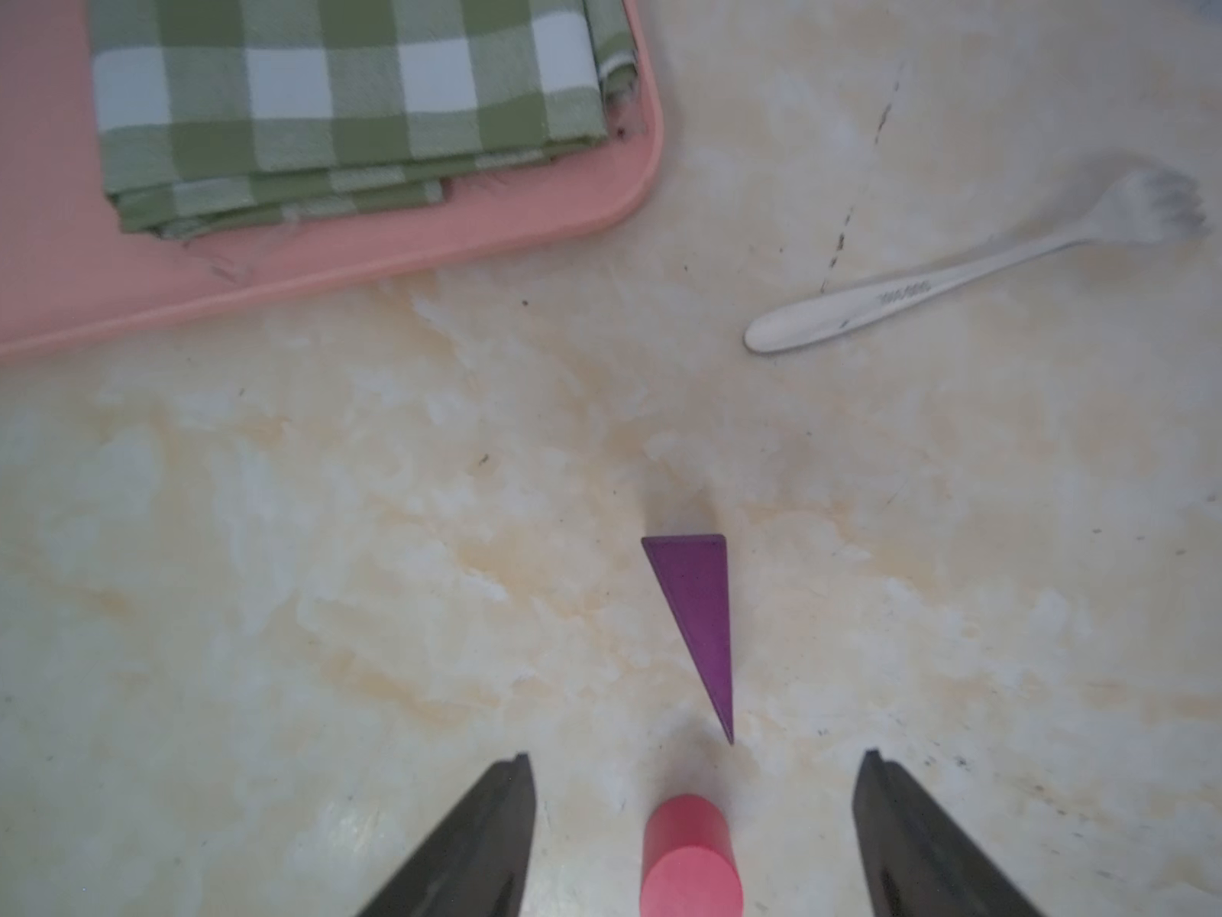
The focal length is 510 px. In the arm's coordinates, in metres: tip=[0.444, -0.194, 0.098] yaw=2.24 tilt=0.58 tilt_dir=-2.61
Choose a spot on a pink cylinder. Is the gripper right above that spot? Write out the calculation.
Pink cylinder: pixel (690, 858)
Where the gripper would land: (658, 667)
Error right in the image ≈ 0.007 m
Error up in the image ≈ -0.043 m
Image right, in the arm's axes = (cos(yaw), sin(yaw)) = (cos(2.24), sin(2.24)) = (-0.620, 0.784)
Image up, in the arm's axes = (-sin(yaw), cos(yaw)) = (-0.784, -0.620)
Move = error right * image right + error up * image up = 0.007 * (-0.620, 0.784) + (-0.043) * (-0.784, -0.620) = (0.029, 0.032) m
Target = tip + move = (0.444, -0.194) + (0.029, 0.032) = (0.473, -0.162) m
Distance to move = sqrt(0.029^2 + 0.032^2) = 0.043 m
Lined up (within 0.02 m)? 0.043 >= 0.02, so no
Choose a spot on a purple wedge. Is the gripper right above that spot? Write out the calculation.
Purple wedge: pixel (693, 618)
Where the gripper would land: (658, 667)
Error right in the image ≈ 0.009 m
Error up in the image ≈ 0.020 m
Image right, in the arm's axes = (cos(yaw), sin(yaw)) = (cos(2.24), sin(2.24)) = (-0.620, 0.784)
Image up, in the arm's axes = (-sin(yaw), cos(yaw)) = (-0.784, -0.620)
Move = error right * image right + error up * image up = 0.009 * (-0.620, 0.784) + 0.020 * (-0.784, -0.620) = (-0.021, -0.005) m
Target = tip + move = (0.444, -0.194) + (-0.021, -0.005) = (0.423, -0.199) m
Distance to move = sqrt((-0.021)^2 + (-0.005)^2) = 0.022 m
Lined up (within 0.02 m)? 0.022 >= 0.02, so no
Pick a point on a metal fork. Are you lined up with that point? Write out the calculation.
Metal fork: pixel (960, 271)
Where the gripper would land: (658, 667)
Error right in the image ≈ 0.112 m
Error up in the image ≈ 0.133 m
Image right, in the arm's axes = (cos(yaw), sin(yaw)) = (cos(2.24), sin(2.24)) = (-0.620, 0.784)
Image up, in the arm's axes = (-sin(yaw), cos(yaw)) = (-0.784, -0.620)
Move = error right * image right + error up * image up = 0.112 * (-0.620, 0.784) + 0.133 * (-0.784, -0.620) = (-0.174, 0.005) m
Target = tip + move = (0.444, -0.194) + (-0.174, 0.005) = (0.270, -0.189) m
Distance to move = sqrt((-0.174)^2 + 0.005^2) = 0.174 m
Lined up (within 0.02 m)? 0.174 >= 0.02, so no
